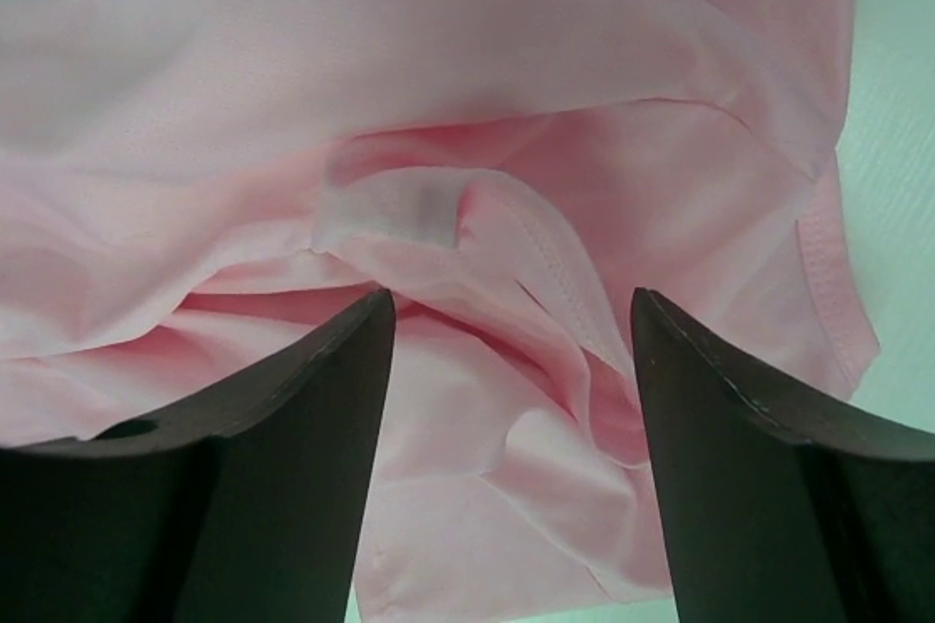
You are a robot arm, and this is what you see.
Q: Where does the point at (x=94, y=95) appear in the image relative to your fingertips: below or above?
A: above
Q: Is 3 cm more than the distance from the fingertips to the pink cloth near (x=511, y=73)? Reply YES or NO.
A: NO
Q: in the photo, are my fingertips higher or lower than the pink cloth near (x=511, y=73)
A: lower
